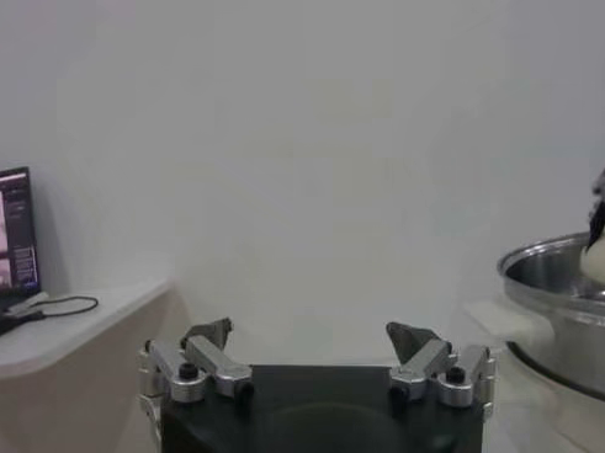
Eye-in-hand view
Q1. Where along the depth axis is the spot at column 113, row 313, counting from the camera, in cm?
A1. 57.8 cm

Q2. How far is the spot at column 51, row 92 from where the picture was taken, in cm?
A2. 76.9 cm

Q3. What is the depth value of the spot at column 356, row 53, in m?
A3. 0.688 m

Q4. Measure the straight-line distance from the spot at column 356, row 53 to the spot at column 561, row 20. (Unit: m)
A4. 0.317 m

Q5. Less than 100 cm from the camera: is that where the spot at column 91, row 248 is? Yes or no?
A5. Yes

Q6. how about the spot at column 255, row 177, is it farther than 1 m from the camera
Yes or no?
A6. No

